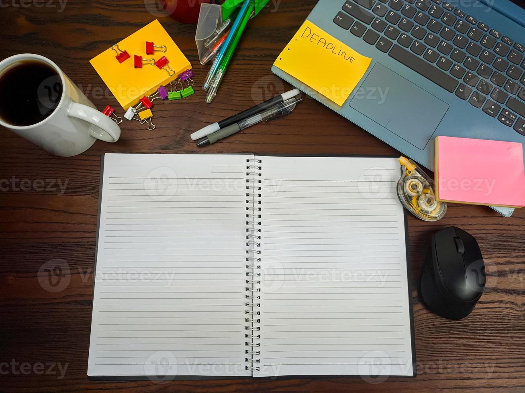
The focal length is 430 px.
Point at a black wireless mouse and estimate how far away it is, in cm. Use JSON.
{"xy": [453, 274], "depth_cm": 46.6}
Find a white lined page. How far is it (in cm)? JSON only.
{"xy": [171, 267], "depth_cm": 50.0}
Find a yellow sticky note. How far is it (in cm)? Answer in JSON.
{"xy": [145, 75], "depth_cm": 52.7}
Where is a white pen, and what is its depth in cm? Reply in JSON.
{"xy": [244, 114], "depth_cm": 52.4}
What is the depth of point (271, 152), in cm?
52.7
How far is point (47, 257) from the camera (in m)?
0.503
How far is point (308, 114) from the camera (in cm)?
53.6
